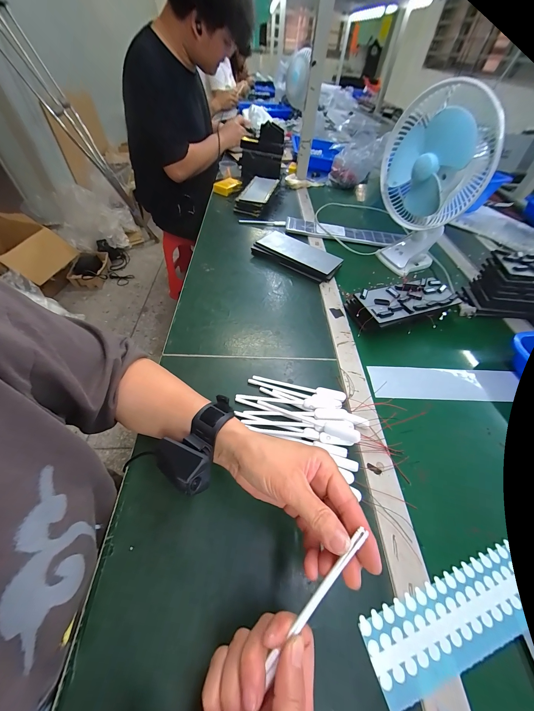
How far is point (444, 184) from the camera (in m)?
0.463
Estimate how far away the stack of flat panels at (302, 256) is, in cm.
60.4
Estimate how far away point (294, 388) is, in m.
0.379
